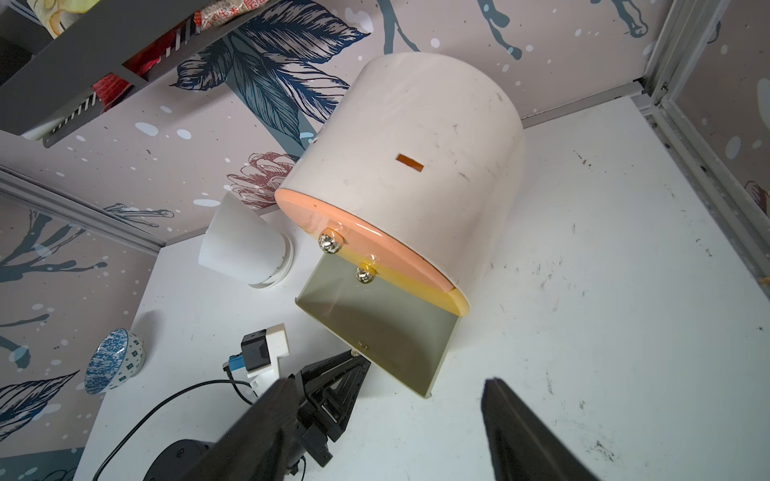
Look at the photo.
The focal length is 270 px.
Q1. If I want the jaws centered on the white barrel-shaped chest at pixel (x=416, y=146) vertically in the wrist view, how far up or down do I go in inches? Reply in plain English.
A1. Jog 2.1 inches up.

Q2. Looking at the image, does the white barrel-shaped chest at pixel (x=416, y=146) sit to the right of the end effector?
A2. yep

Q3. How far forward of the tool tip is the white barrel-shaped chest at pixel (x=416, y=146), along the tool axis in inches? Reply in plain English.
A3. It's 6.3 inches.

